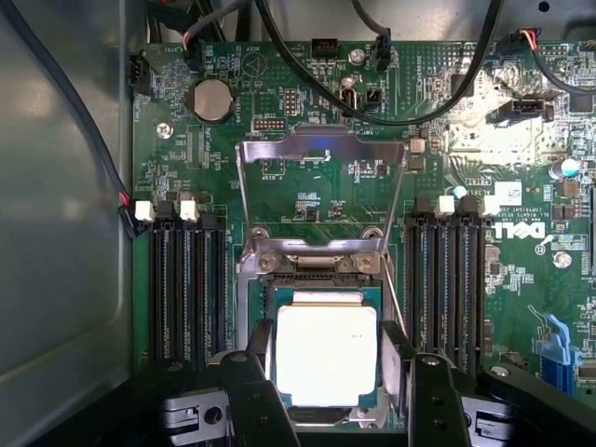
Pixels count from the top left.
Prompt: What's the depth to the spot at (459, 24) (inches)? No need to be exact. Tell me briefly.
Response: From the viewpoint of this photo, the spot at (459, 24) is 8 inches away.

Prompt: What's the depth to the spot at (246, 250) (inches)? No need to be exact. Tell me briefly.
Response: From the viewpoint of this photo, the spot at (246, 250) is 7 inches away.

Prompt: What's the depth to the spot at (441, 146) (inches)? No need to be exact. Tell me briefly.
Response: From the viewpoint of this photo, the spot at (441, 146) is 7 inches away.

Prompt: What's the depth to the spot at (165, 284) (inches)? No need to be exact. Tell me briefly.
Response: From the viewpoint of this photo, the spot at (165, 284) is 7 inches away.

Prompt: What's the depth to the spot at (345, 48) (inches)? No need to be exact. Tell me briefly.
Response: From the viewpoint of this photo, the spot at (345, 48) is 7 inches away.

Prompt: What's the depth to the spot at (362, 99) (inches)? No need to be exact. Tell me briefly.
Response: From the viewpoint of this photo, the spot at (362, 99) is 7 inches away.

